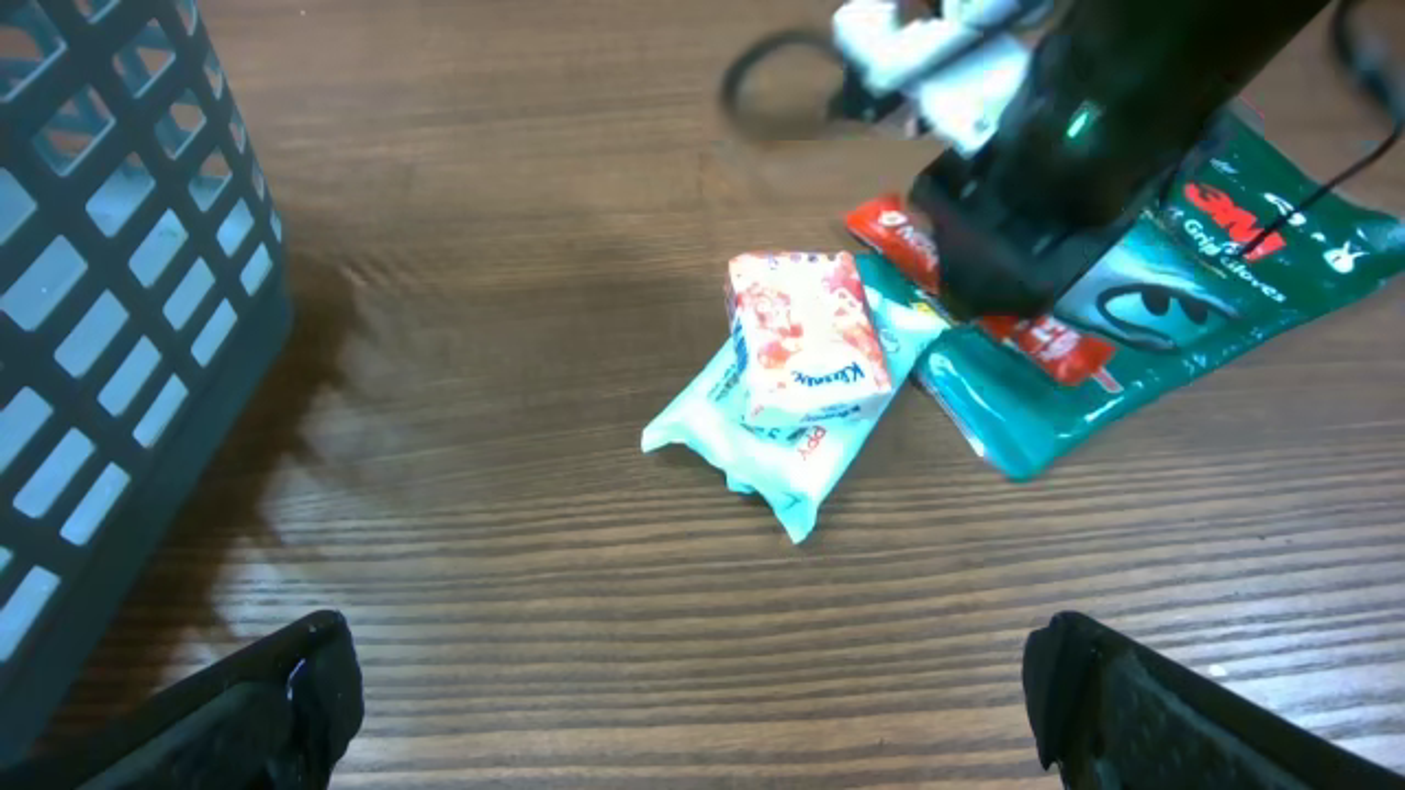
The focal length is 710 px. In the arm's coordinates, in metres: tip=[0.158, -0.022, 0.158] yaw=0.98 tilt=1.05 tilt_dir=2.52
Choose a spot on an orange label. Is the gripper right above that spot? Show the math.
Orange label: at (896, 235)
Spot straight below the gripper: (672, 784)
Error right in the picture ≈ 0.108 m
Error up in the picture ≈ 0.250 m
Picture right, in the arm's axes = (cos(yaw), sin(yaw)) = (cos(0.98), sin(0.98)) = (0.557, 0.830)
Picture up, in the arm's axes = (-sin(yaw), cos(yaw)) = (-0.830, 0.557)
Move = error right * picture right + error up * picture up = 0.108 * (0.557, 0.830) + 0.250 * (-0.830, 0.557) = (-0.147, 0.229) m
New position = tip + move = (0.158, -0.022) + (-0.147, 0.229) = (0.011, 0.207) m
Length of the move = sqrt((-0.147)^2 + 0.229^2) = 0.272 m
Lined up (within 0.02 m)? 0.272 >= 0.02, so no
